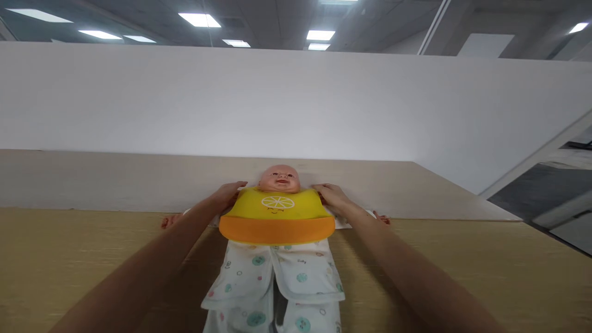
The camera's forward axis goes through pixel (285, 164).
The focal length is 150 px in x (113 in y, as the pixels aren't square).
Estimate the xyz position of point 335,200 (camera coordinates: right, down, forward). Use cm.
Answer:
(10.8, 10.2, 32.8)

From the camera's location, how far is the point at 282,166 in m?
0.42

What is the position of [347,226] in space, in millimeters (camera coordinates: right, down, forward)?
(137, 181, 335)

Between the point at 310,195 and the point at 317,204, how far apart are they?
42mm

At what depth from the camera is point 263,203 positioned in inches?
13.00

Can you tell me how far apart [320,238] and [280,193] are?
0.541 feet

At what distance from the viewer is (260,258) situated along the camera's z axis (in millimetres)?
220

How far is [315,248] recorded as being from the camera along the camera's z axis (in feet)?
0.83

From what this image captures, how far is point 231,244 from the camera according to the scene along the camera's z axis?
0.26 meters

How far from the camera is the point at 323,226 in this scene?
26.7 cm

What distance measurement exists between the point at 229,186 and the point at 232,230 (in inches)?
5.57

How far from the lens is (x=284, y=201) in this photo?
333 millimetres

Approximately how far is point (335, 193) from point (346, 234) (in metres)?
0.12

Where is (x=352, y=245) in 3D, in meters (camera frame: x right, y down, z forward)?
(0.138, 0.222, 0.312)

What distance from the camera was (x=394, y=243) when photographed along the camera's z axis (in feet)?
0.82

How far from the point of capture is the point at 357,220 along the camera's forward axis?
0.29 meters
